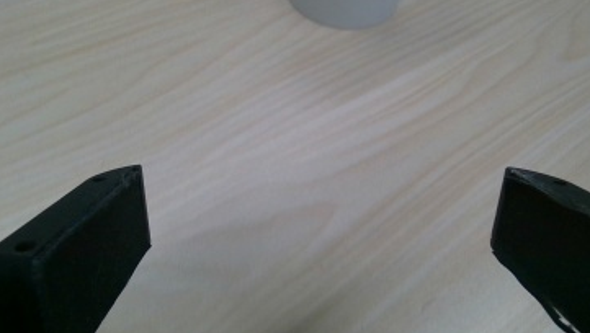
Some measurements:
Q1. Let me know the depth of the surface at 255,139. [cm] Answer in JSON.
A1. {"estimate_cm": 19.1}

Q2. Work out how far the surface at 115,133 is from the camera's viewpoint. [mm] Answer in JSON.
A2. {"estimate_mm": 187}

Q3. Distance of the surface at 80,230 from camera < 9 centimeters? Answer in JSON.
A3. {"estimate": true}

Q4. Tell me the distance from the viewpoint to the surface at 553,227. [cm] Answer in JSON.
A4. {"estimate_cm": 7.2}

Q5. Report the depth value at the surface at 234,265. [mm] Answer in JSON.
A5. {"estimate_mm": 158}

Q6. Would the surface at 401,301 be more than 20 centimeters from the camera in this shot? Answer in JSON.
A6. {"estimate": false}

